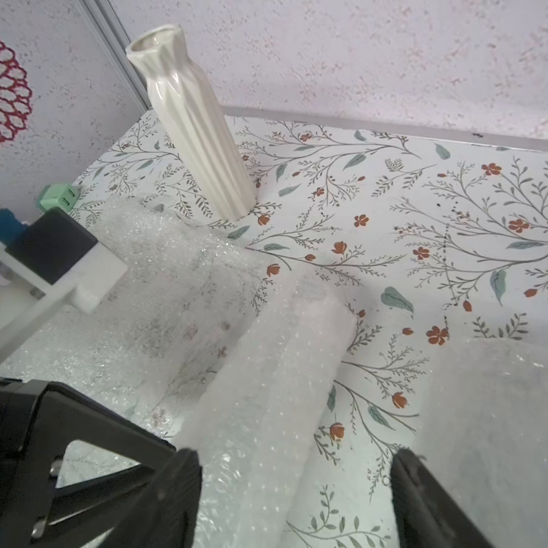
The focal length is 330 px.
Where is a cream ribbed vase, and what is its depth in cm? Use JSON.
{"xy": [183, 99], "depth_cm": 29.4}
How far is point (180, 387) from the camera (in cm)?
30.6
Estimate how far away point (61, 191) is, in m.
0.51
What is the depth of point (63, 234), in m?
0.15
